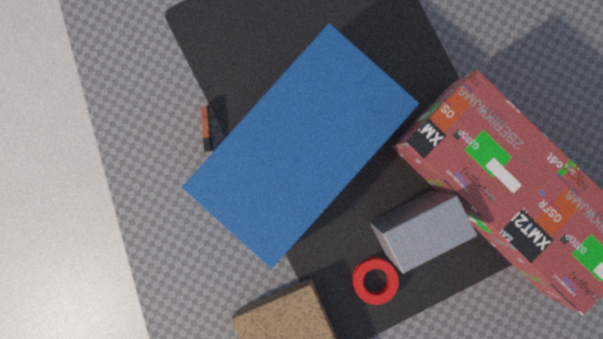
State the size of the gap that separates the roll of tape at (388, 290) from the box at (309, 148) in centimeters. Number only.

8.0

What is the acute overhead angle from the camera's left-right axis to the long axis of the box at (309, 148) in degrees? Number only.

48

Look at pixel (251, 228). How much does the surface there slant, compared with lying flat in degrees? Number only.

0

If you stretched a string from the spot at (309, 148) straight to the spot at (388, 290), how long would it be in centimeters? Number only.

20.3

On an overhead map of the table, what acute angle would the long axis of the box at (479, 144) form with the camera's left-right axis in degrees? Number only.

44

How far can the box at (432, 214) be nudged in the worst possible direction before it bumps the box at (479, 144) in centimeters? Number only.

0.5

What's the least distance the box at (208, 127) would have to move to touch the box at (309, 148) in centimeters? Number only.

1.2

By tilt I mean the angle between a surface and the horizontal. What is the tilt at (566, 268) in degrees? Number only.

0

